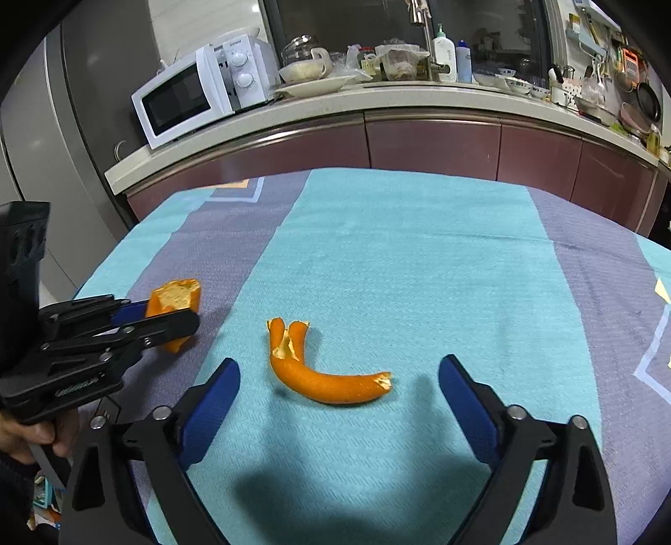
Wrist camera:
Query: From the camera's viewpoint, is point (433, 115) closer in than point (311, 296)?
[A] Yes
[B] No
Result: [B] No
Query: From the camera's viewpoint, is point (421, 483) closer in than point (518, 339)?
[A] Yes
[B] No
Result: [A] Yes
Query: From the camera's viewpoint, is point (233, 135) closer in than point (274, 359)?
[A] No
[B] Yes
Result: [A] No
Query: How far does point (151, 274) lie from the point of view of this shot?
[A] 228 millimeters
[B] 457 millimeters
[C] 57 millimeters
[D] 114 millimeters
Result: [A] 228 millimeters
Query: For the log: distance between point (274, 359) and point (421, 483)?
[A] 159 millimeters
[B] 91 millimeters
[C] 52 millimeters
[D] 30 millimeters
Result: [B] 91 millimeters
